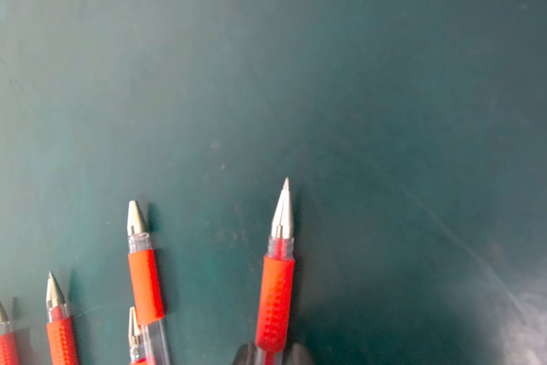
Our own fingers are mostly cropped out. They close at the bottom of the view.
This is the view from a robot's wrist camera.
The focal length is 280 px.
Operator: Please report the distance between the fingertips and the pen at (276, 300).
Robot: Around 20 mm
